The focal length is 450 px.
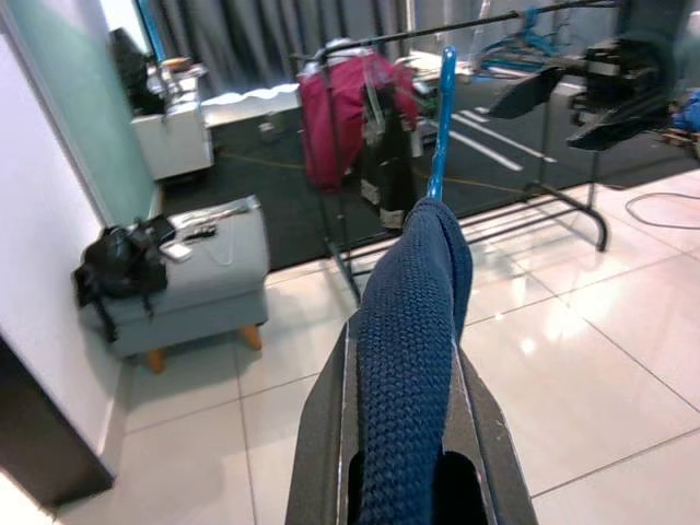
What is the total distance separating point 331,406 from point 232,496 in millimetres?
1116

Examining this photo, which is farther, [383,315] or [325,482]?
[383,315]

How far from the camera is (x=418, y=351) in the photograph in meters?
0.07

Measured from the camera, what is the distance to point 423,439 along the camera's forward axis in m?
0.07

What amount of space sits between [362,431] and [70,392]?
1193 millimetres

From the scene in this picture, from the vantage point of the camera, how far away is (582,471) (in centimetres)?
100.3

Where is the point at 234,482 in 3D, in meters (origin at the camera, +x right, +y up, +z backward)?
(-0.290, -0.528, -1.043)

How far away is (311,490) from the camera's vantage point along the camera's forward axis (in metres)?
0.06

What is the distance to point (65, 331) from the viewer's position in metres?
1.07

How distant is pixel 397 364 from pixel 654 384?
1363 millimetres

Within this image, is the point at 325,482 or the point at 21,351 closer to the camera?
the point at 325,482

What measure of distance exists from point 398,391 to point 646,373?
1.38 metres

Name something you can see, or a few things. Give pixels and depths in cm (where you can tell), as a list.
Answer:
- clothes rail [459, 25]
- knit navy cloth [409, 372]: 7.2 cm

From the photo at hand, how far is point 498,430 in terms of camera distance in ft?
0.23

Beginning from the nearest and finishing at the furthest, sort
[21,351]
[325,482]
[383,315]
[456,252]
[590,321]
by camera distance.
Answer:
[325,482], [383,315], [456,252], [21,351], [590,321]

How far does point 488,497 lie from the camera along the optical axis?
2.48 inches

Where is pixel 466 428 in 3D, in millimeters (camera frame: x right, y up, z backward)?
(17, -26, -69)

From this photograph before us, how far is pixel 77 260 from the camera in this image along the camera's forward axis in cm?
124.9
